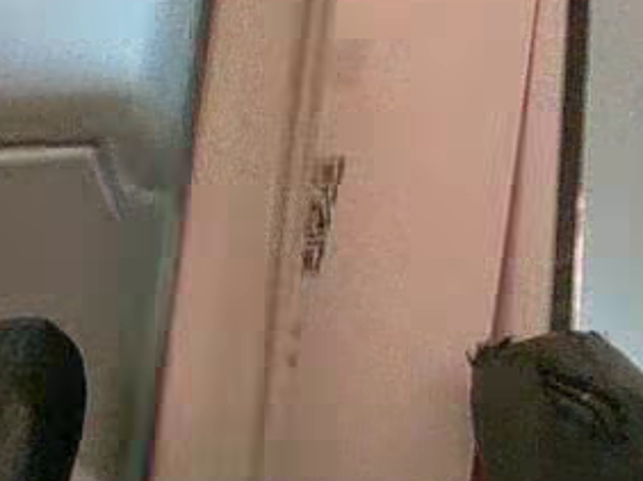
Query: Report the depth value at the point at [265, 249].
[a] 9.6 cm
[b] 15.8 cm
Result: a
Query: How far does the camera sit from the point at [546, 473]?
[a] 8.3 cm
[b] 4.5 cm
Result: a
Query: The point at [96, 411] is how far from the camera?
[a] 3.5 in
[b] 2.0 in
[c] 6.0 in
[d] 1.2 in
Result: a
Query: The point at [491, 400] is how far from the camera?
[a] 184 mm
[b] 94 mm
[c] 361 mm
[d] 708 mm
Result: b
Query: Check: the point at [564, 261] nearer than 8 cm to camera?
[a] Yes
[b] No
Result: b
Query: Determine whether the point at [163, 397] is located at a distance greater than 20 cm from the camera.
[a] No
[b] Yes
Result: a
